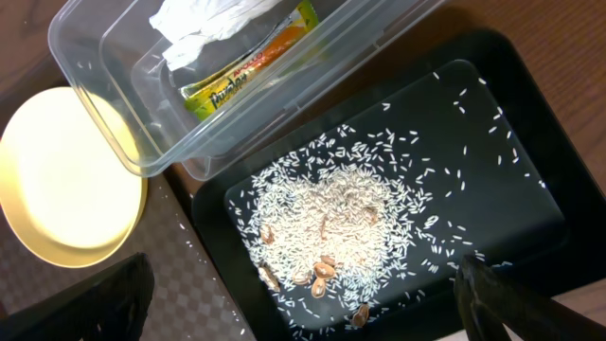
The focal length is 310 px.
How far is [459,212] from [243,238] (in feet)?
0.62

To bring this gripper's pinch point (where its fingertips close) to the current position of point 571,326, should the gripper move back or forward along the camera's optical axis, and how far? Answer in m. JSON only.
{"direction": "back", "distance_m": 0.036}

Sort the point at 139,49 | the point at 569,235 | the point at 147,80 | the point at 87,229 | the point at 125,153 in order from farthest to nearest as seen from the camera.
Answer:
the point at 87,229 → the point at 147,80 → the point at 139,49 → the point at 569,235 → the point at 125,153

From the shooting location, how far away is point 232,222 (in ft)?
0.96

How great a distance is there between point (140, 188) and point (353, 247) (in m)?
0.21

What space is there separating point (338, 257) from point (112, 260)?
245 millimetres

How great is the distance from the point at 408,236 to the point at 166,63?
276 millimetres

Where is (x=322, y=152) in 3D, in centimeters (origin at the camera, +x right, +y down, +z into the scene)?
(1.9, -1.4, 27.0)

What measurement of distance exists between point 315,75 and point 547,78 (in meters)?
0.17

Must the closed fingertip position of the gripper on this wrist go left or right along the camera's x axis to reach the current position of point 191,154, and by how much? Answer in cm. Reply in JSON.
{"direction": "left", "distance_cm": 7.5}

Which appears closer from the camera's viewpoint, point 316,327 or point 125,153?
point 125,153

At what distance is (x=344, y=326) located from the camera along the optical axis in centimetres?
27.4

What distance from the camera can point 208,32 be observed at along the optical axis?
0.872 feet

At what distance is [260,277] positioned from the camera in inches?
11.40

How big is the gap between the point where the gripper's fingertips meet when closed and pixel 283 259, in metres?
0.20

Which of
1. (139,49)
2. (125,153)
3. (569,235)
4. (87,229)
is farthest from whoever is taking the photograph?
(87,229)

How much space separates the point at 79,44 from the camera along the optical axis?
220mm

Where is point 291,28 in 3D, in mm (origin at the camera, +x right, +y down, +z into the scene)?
(-7, -114, 248)

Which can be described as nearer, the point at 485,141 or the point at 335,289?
the point at 485,141

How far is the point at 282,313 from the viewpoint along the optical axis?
0.942 ft

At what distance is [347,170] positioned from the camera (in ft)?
0.87

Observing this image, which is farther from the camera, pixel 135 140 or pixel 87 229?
pixel 87 229

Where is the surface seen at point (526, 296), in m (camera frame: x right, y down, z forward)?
(0.051, 0.029, 0.069)

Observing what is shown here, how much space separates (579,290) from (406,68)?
0.695 ft

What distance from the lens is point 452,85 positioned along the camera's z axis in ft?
0.80

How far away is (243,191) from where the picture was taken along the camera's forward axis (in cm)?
29.0

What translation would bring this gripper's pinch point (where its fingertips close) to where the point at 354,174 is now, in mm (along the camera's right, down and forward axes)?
(47, -30, 170)
